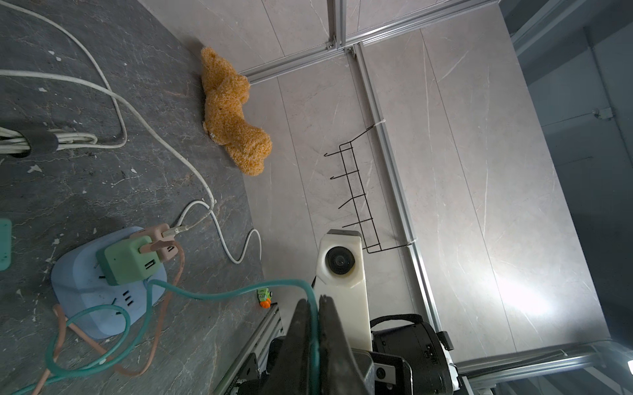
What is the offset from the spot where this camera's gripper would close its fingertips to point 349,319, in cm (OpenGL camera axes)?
(2.4, -3.7, -6.3)

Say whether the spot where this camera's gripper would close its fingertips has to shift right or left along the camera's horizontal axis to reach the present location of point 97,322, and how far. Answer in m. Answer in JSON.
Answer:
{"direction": "left", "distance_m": 0.218}

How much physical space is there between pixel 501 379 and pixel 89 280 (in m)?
0.935

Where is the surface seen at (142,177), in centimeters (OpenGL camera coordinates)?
(-27.3, 1.7, -34.7)

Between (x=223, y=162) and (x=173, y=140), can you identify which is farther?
(x=223, y=162)

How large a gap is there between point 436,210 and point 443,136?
21.7 centimetres

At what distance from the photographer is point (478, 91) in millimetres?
687

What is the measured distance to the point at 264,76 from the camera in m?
0.781

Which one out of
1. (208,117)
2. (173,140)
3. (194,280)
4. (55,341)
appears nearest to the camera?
(55,341)

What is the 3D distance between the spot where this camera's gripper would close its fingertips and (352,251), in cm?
6.8

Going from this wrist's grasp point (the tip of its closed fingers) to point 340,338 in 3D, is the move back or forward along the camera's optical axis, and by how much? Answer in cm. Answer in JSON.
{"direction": "back", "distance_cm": 2.0}

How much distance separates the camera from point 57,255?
0.739 feet

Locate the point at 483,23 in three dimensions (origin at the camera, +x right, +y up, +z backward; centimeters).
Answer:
(53.2, 49.1, -69.8)

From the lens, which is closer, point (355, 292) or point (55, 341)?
point (355, 292)

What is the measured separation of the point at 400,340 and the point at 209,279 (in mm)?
376

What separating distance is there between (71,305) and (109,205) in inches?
4.61

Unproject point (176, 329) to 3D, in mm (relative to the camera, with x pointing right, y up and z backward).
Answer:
(-215, -204, -341)

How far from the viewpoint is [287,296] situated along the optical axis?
2.447ft

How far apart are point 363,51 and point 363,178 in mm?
390

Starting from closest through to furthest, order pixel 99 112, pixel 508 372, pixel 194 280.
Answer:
pixel 99 112, pixel 194 280, pixel 508 372

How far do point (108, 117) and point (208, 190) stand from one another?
21.8 cm

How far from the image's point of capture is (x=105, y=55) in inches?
13.15

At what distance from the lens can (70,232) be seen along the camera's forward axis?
0.789 ft

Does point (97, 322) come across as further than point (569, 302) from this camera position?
No

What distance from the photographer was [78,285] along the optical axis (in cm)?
21.4

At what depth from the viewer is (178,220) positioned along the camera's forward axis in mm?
399

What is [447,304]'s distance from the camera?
2.184 ft
